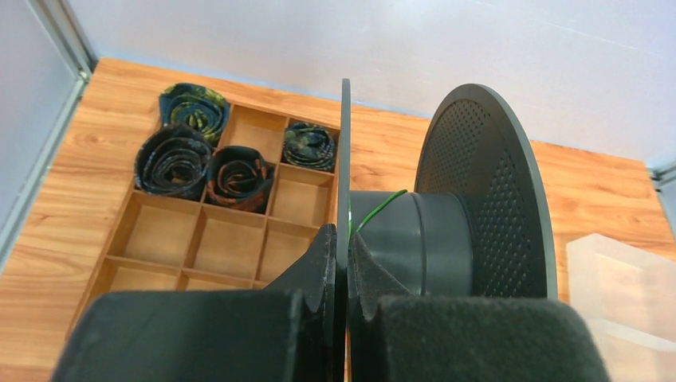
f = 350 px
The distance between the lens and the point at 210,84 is 575 mm.
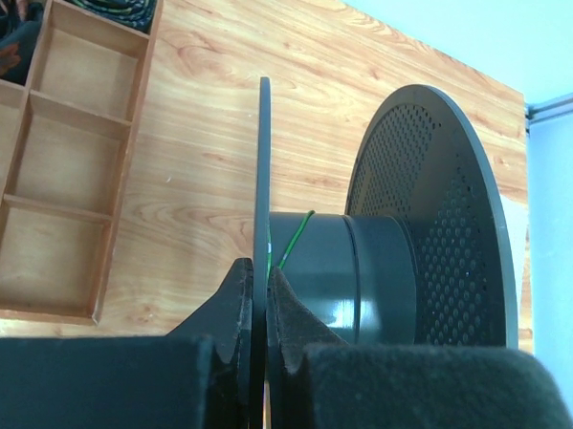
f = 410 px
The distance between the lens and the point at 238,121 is 467 mm.
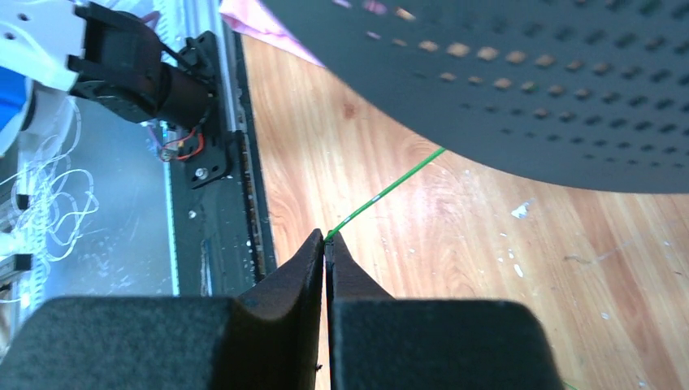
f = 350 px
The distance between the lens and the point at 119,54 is 313 mm.
